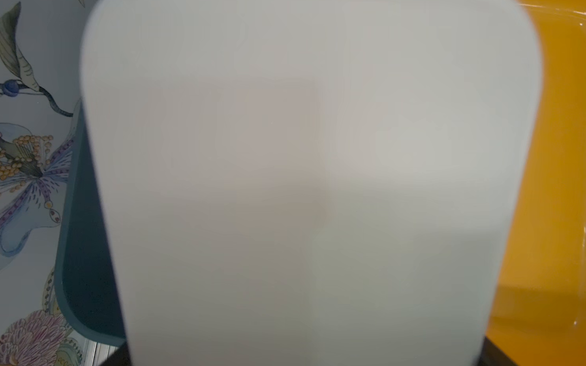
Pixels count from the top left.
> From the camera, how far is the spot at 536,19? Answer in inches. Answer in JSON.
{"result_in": 9.8}
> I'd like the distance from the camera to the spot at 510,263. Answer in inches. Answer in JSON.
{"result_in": 9.9}
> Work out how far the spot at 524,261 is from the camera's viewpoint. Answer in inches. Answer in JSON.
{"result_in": 9.8}
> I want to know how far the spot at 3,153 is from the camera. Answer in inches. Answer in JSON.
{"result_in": 9.5}
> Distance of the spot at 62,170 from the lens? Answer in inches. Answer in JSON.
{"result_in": 11.5}
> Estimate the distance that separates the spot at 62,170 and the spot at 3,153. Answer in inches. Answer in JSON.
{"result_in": 2.1}
